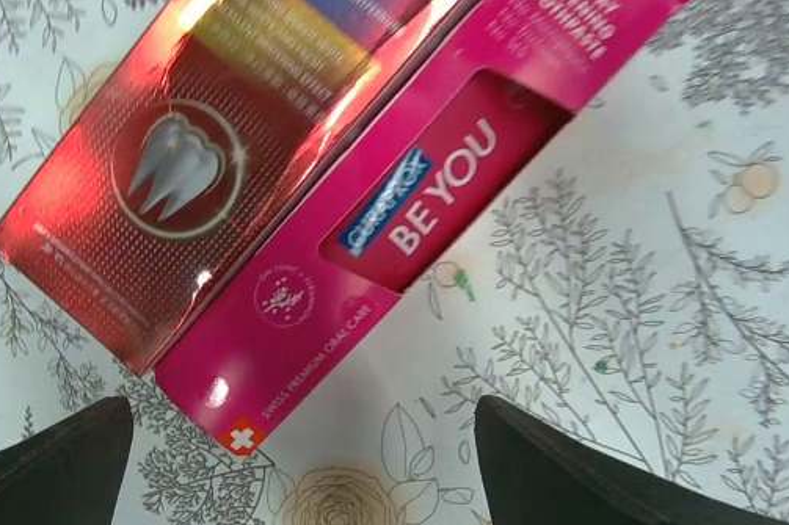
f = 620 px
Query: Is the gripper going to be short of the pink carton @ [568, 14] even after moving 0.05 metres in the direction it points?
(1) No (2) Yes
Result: (2) Yes
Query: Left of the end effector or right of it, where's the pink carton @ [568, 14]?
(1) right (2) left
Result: (1) right
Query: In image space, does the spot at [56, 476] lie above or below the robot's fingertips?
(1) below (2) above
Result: (1) below
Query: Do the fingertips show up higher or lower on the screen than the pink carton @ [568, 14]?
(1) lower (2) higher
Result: (1) lower
